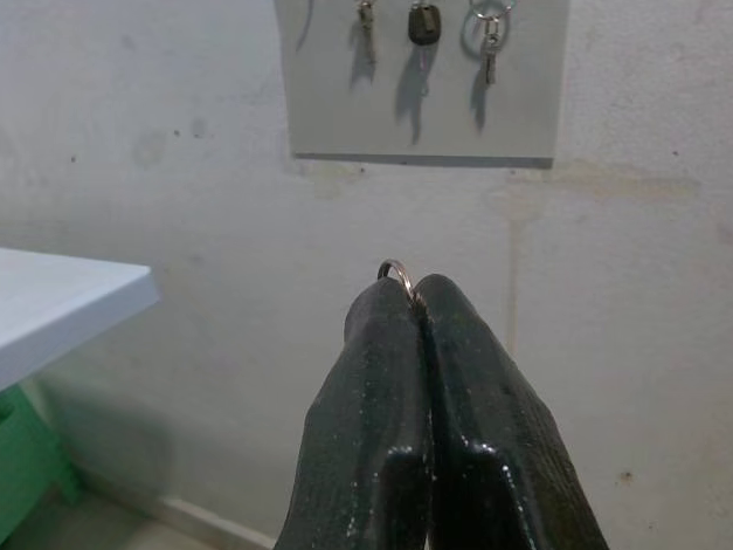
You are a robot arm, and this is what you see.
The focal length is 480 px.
the depth at the board at <423, 111>?
A. 27.1cm B. 48.3cm C. 15.2cm D. 86.0cm

B

the depth at the surface at <665, 488>?
A. 19.0cm B. 32.0cm C. 11.3cm D. 53.7cm

D

the depth at the surface at <67, 298>?
A. 110.4cm B. 220.5cm C. 55.3cm

C

the depth at the surface at <344, 365>?
A. 6.9cm B. 4.3cm C. 17.8cm D. 11.1cm

A

the depth at the surface at <568, 187>?
A. 45.8cm B. 14.1cm C. 20.9cm D. 30.9cm

A

the depth at the surface at <301, 233>?
A. 34.4cm B. 61.8cm

B

Estimate the extra distance from the camera to the surface at <18, 122> compared with the surface at <263, 57>.
A. 7.1cm B. 25.8cm C. 13.5cm

B

